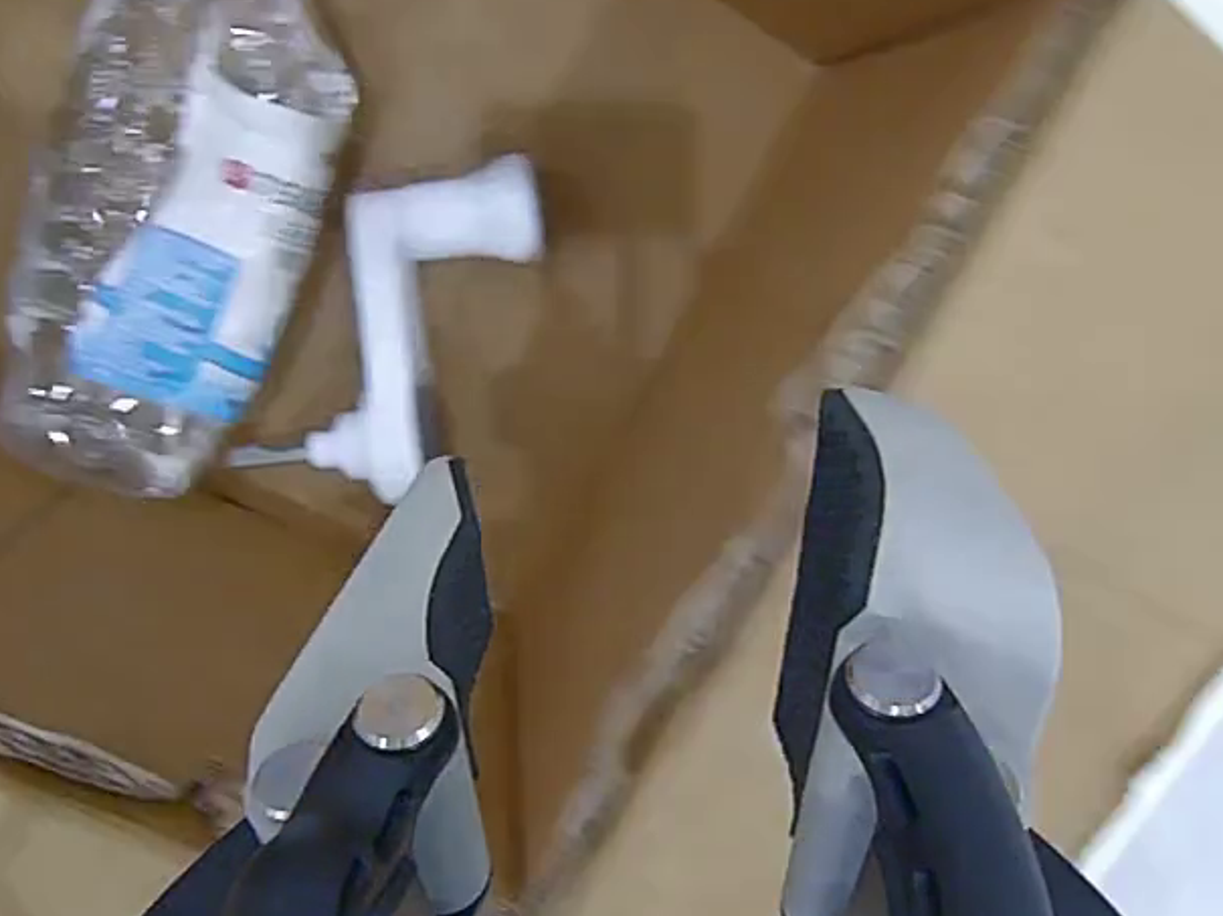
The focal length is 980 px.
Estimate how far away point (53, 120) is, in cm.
27.9
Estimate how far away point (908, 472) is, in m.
0.106
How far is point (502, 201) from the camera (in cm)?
29.2
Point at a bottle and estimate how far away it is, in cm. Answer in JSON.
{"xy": [178, 187], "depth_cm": 26.1}
